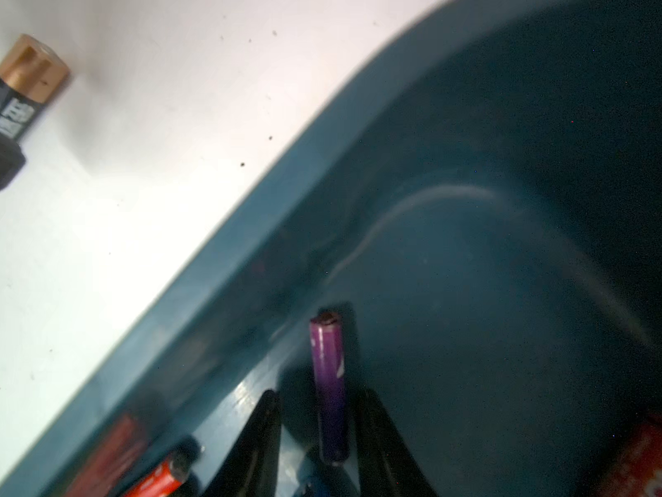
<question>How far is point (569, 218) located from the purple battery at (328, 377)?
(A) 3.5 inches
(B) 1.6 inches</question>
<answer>(A)</answer>
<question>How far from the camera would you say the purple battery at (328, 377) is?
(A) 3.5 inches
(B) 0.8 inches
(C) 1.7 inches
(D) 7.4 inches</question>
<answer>(A)</answer>
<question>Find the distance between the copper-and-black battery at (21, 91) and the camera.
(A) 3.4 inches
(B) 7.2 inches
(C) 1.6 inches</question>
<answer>(A)</answer>
